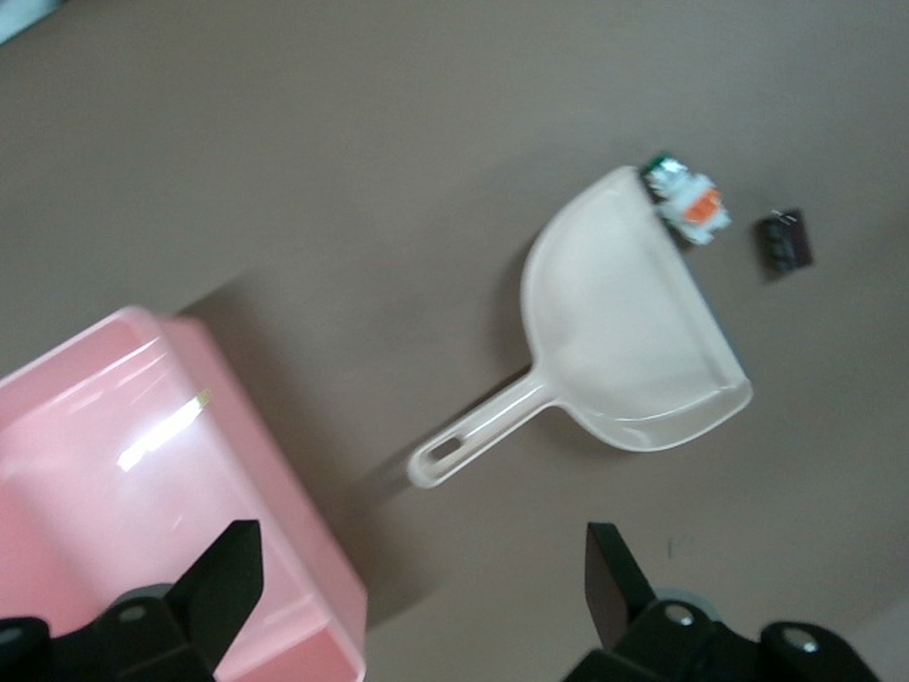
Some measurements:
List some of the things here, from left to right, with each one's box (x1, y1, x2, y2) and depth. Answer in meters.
1. pink plastic bin: [0, 308, 366, 682], 0.479 m
2. white dustpan: [408, 168, 753, 487], 0.493 m
3. small black plastic object: [758, 209, 814, 273], 0.475 m

